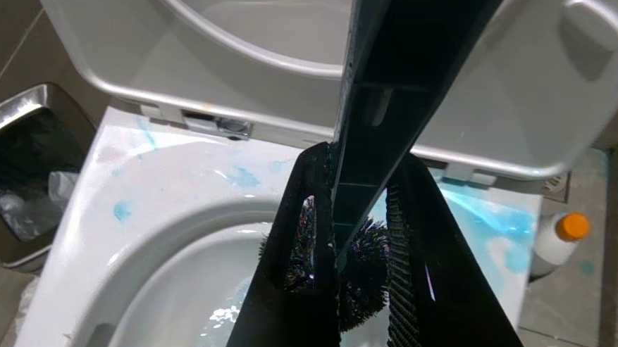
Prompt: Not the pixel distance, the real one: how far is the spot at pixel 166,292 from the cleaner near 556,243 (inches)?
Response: 18.0in.

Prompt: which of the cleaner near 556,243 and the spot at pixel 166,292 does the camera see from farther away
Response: The cleaner near 556,243.

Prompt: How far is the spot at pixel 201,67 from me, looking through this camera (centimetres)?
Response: 35.6cm.

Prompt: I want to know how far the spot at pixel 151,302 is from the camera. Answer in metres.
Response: 0.456m.

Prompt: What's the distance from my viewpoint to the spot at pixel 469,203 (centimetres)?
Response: 39.9cm.

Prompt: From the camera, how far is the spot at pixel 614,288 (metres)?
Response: 0.727m.

